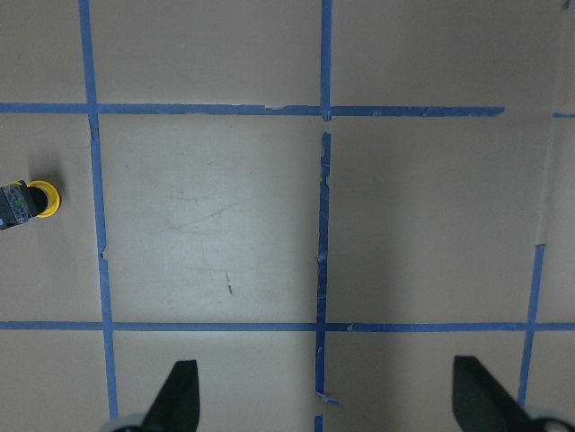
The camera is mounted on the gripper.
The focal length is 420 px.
Between pixel column 168, row 106 and pixel column 269, row 410, the one lying at greater depth is pixel column 269, row 410.
The distance between the lens and pixel column 41, row 271 is 45.9 cm.
From the lens, pixel column 385, row 347 is about 48.1 cm away.
